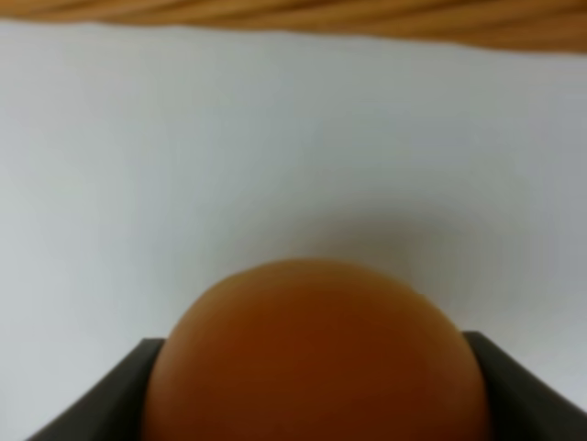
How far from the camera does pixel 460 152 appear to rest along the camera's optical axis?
0.445 ft

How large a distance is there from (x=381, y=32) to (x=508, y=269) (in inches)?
2.60

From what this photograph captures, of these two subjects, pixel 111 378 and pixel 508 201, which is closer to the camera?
pixel 111 378

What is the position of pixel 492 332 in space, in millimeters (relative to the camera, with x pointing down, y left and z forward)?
(27, -51, 142)

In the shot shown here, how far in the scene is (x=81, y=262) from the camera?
0.142 m

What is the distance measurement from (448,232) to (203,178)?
6.3cm

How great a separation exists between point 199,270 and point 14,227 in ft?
0.156

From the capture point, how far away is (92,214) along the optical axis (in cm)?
14.0

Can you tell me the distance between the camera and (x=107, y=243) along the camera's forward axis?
141mm

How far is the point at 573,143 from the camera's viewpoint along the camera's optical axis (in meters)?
0.135

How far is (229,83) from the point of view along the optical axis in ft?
0.441

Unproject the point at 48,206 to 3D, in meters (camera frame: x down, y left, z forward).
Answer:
(-0.005, 0.061, 0.140)

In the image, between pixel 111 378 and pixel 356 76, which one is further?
pixel 356 76

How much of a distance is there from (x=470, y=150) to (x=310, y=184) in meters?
0.040

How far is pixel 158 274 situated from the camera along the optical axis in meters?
0.142

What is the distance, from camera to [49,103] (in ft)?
0.447
